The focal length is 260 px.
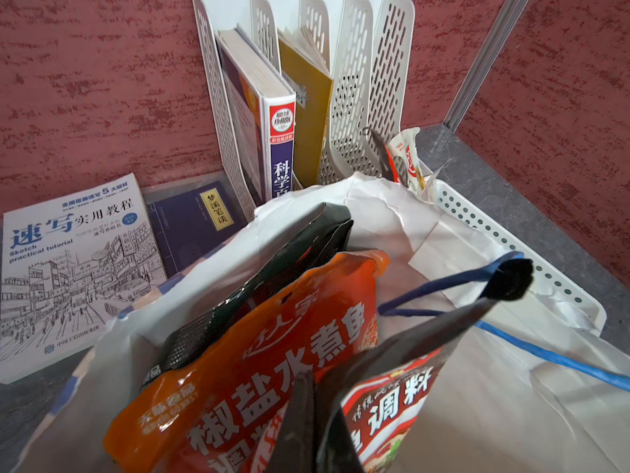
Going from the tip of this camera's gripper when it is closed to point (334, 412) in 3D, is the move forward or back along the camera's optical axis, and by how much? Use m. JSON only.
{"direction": "back", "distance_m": 0.023}

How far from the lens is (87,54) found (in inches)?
13.63

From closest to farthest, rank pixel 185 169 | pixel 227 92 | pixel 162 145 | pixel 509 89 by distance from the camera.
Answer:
pixel 227 92 < pixel 162 145 < pixel 185 169 < pixel 509 89

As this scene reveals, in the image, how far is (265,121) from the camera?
10.42 inches

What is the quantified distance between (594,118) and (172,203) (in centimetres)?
83.1

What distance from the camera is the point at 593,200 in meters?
0.57

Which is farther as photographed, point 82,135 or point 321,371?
point 82,135

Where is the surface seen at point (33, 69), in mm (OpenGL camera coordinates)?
(-358, 199, -333)

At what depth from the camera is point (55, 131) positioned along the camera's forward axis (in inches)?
15.38

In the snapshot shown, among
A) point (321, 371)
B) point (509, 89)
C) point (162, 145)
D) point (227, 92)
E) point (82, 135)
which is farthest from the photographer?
point (509, 89)

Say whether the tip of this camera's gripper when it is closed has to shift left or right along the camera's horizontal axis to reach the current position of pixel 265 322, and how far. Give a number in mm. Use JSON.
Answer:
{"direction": "left", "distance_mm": 28}

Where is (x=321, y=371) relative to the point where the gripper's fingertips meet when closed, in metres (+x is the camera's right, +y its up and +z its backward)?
(0.005, -0.048, -0.111)

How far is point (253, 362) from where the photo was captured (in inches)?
6.79

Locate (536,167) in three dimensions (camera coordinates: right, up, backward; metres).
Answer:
(0.537, 0.157, -0.645)

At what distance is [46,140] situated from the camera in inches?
15.52

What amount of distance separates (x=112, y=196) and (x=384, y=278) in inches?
18.68

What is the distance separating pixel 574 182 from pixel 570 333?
0.65 meters

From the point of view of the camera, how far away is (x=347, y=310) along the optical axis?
0.692 ft

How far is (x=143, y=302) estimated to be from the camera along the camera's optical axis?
116mm

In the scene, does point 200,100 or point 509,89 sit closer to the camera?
point 200,100

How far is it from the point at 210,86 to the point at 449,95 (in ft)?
2.08

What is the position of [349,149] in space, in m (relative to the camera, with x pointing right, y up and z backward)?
(0.080, 0.191, -0.624)

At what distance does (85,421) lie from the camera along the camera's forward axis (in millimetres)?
102

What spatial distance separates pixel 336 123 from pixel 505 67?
0.44 metres

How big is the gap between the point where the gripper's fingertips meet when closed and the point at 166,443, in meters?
0.08

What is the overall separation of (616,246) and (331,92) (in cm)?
67.5

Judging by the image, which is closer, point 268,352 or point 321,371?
point 268,352
